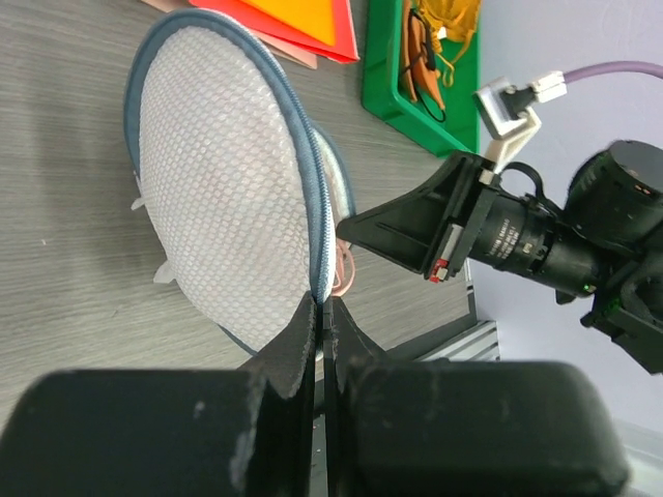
Prompt: From where this photo was taken, how far away is the bag at (217,176) (cm)? Format: JSON
Response: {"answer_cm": 16}

Prompt: From this vantage point, how far off is the point at (384,341) (cm)? Format: JSON
Response: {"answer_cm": 55}

Prompt: what depth is the point at (488,174) at
(in cm) Format: JSON
Response: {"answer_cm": 28}

Prompt: how much further is the point at (328,25) than the point at (576,438) from the cam
(in cm) Format: JSON
Response: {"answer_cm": 45}

Prompt: Taking depth into account, what's the distance between the bag at (217,176) and the point at (7,94) (cm)? Format: JSON
Response: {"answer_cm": 22}

Prompt: Tell me: the point at (277,140) or the point at (7,94), which is nearer the camera? Format: JSON
Response: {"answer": "point at (277,140)"}

Prompt: does the point at (112,173) sit further than 47cm away from the lens
Format: JSON
Response: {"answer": false}

Prompt: Judging from the image, how far is the point at (277,140) from the point at (488,174) (cm)? Format: JSON
Response: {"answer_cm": 19}

